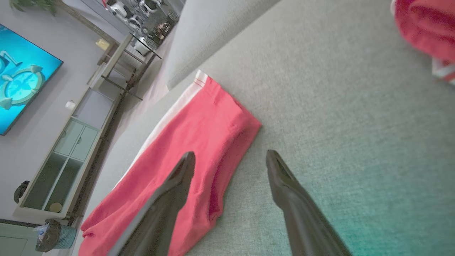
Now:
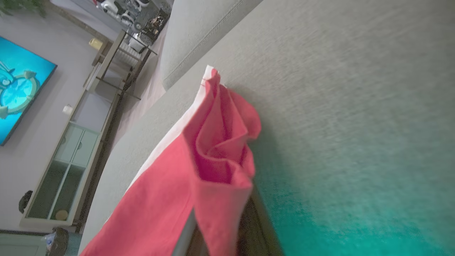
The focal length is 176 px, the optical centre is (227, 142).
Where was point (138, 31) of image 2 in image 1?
[144, 35]
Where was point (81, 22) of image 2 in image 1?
[90, 23]
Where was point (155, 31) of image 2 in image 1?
[161, 36]
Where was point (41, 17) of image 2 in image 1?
[52, 15]
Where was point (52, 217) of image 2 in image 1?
[46, 209]
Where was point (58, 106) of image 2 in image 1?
[61, 101]
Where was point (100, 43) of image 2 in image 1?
[107, 44]
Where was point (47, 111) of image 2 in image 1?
[50, 105]
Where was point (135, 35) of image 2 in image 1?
[141, 38]
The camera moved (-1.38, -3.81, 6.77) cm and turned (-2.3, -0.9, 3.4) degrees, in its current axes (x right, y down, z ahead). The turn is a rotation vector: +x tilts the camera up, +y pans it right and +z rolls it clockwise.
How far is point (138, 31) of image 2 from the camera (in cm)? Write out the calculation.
Match in image 1: (144, 35)
Lens distortion: small
Without the rotation = (144, 35) rotated by (2.3, 0.9, -3.4) degrees = (139, 31)
Disparity in x = 139 - 138 = 1 px, too small to triangulate
Estimated depth: about 270.7 cm
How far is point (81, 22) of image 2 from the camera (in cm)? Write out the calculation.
Match in image 1: (90, 23)
Lens distortion: too large to triangulate
Estimated depth: about 259.8 cm
